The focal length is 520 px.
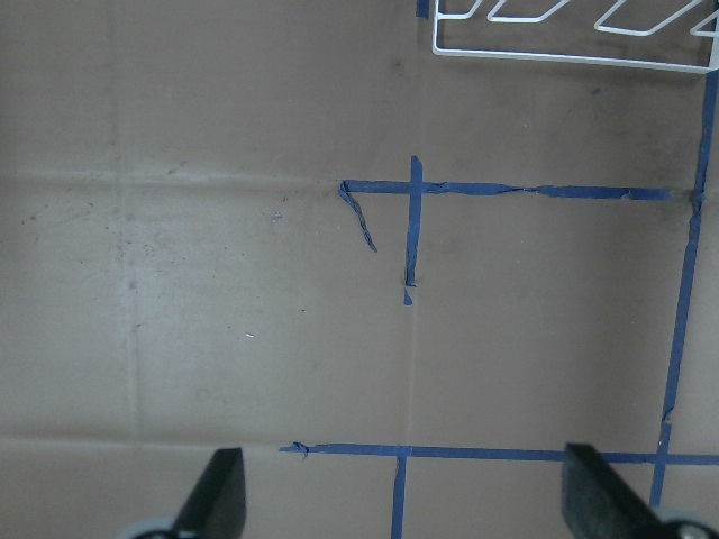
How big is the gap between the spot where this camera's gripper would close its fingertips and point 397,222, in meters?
0.302

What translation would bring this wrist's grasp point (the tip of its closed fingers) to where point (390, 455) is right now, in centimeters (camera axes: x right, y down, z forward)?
(1.2, 11.6, 32.2)

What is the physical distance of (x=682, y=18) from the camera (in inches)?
16.26

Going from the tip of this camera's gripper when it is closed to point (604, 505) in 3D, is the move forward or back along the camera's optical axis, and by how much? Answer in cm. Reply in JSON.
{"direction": "back", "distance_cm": 3.9}

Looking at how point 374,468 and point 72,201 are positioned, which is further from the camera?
point 374,468

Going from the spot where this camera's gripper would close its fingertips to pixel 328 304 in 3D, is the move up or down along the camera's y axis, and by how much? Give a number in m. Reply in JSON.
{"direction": "up", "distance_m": 0.026}

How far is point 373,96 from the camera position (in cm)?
42.7

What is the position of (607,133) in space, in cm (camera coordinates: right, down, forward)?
(20.0, -11.0, 43.0)

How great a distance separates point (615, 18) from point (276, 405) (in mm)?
435

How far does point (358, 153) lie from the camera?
43.5cm

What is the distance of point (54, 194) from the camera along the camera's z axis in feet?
1.455

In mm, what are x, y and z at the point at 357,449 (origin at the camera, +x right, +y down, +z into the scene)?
(-7, 170, 481)

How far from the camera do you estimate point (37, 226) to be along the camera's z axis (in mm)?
448

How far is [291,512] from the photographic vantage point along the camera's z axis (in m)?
0.493

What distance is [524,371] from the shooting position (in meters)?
0.466

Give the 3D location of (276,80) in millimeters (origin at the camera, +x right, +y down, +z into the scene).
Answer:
(-73, -152, 426)

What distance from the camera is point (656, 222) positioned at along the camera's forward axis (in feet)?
1.451

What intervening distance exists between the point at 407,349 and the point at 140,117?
0.301 metres

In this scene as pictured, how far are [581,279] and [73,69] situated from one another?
0.462 m

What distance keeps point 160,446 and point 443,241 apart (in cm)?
32.2

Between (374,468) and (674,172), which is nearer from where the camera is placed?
(674,172)

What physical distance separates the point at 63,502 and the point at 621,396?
53.3 centimetres

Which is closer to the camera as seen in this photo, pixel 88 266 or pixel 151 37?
pixel 151 37

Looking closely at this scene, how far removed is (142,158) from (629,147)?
408 millimetres

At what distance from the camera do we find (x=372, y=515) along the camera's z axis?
0.493 m
